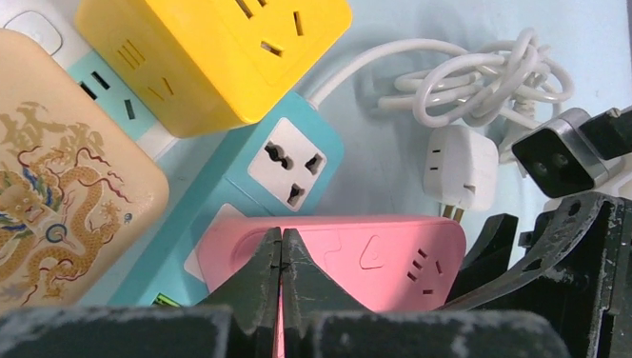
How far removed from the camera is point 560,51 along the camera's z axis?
0.429m

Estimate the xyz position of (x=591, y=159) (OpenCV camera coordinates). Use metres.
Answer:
(0.150, -0.010, 0.234)

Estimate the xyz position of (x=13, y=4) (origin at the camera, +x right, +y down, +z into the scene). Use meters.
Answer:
(-0.101, -0.059, 0.130)

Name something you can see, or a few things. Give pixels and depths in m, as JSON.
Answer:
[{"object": "beige dragon-print socket", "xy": [3, 179], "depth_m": 0.081}, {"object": "teal strip", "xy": [288, 160], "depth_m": 0.196}, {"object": "white plug", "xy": [460, 163], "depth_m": 0.298}, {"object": "yellow cube socket", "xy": [212, 27], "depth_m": 0.110}]

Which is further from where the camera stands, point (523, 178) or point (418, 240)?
point (523, 178)

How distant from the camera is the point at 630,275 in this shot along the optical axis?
182 mm

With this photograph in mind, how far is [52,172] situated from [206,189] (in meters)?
0.091

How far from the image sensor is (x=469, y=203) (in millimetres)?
305

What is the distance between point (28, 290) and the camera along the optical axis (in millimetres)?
84

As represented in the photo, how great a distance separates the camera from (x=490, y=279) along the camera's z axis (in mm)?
235

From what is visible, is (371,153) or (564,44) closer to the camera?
(371,153)

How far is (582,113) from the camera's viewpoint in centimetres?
24.0

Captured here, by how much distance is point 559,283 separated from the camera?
0.611 feet

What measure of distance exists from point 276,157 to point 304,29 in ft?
0.250

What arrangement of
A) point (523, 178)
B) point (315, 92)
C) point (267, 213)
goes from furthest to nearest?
1. point (523, 178)
2. point (315, 92)
3. point (267, 213)

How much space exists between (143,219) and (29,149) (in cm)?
2.9

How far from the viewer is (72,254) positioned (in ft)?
0.292

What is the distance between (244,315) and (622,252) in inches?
6.92
